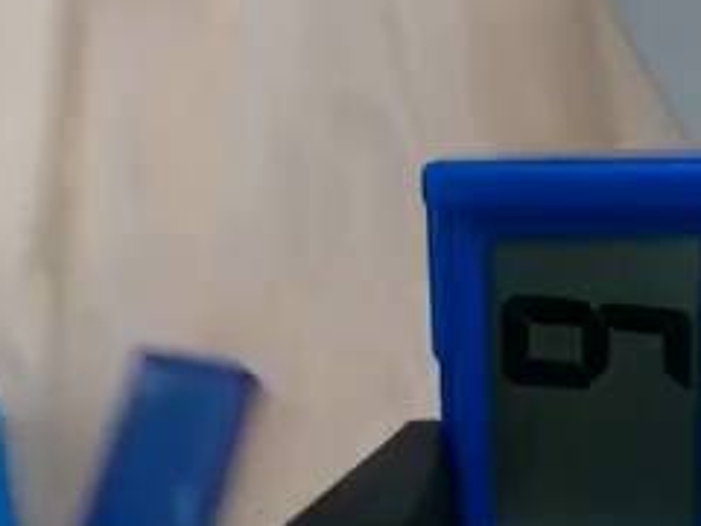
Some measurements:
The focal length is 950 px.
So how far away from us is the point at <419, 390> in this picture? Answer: 28.5 cm
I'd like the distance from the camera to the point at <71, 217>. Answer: 33.8 cm
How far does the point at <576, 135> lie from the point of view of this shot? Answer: 31.1 cm
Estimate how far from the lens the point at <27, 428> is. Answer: 30.8 cm
